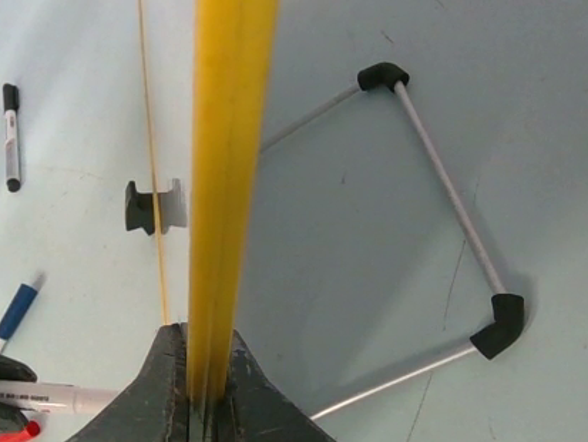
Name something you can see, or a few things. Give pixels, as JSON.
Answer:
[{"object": "wire stand", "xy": [479, 250]}]

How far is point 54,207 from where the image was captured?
44.3 cm

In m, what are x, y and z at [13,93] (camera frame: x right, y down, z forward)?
(-0.265, -0.121, 0.557)

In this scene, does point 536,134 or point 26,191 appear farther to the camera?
point 26,191

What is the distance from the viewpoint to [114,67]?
0.478 metres

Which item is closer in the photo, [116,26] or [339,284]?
[339,284]

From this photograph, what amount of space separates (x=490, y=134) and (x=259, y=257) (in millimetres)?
120

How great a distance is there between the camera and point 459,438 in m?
0.227

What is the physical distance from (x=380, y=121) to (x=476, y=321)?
11.3 cm

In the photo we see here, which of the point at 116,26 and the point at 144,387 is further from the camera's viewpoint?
the point at 116,26

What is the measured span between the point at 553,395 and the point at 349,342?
0.265ft

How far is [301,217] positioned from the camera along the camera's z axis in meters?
0.310

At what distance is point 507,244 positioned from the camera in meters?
0.250

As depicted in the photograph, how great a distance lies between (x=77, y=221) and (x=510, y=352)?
0.300 m

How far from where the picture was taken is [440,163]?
11.13 inches

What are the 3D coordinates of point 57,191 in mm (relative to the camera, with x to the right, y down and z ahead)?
(-179, -23, 448)

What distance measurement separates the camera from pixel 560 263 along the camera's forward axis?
23.7 cm

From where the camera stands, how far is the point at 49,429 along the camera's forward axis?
0.342m
